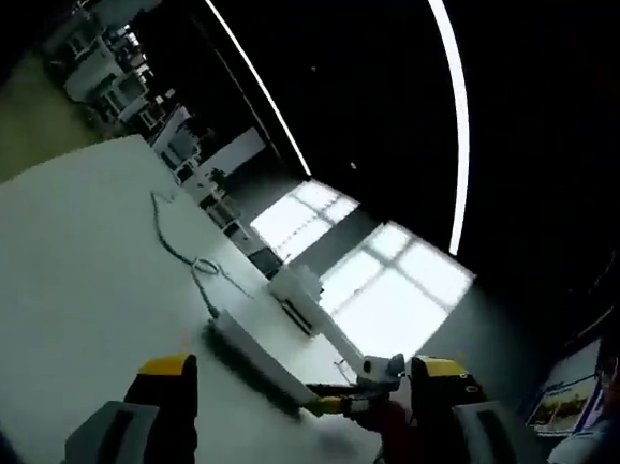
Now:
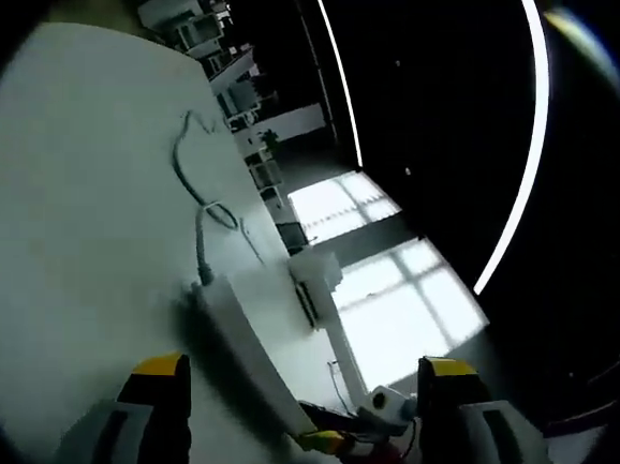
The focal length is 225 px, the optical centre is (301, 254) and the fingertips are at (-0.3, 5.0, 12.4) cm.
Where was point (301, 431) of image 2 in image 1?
[308, 401]
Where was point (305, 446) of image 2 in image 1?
[316, 412]
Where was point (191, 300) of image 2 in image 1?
[210, 330]
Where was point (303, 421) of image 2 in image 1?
[309, 395]
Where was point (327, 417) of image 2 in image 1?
[330, 389]
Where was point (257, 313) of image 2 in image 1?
[258, 332]
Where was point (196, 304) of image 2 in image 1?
[215, 332]
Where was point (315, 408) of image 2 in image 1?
[320, 386]
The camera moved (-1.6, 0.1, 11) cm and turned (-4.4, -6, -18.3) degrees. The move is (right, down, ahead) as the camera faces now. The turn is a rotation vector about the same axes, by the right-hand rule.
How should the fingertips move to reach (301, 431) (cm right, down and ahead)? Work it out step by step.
In image 1: (308, 401)
Lens distortion: too large to triangulate
Estimated depth ≈ 19.0 cm
Right of the camera ≈ 0.1 cm
Down from the camera ≈ 19.3 cm
From the fingertips = (right, down, depth) - fingertips = (0.1, 19.3, 19.0) - (-0.3, 5.0, 12.4) = (0.4, 14.3, 6.6) cm
Would closing now pinch that exact spot? no
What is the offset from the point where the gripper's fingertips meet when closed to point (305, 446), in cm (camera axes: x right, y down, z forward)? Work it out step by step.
In image 1: (316, 412)
Lens distortion: too large to triangulate
Estimated depth ≈ 18.4 cm
Right of the camera ≈ 0.4 cm
Down from the camera ≈ 21.5 cm
From the fingertips = (right, down, depth) - fingertips = (0.4, 21.5, 18.4) - (-0.3, 5.0, 12.4) = (0.7, 16.5, 6.0) cm
Would closing now pinch that exact spot? no
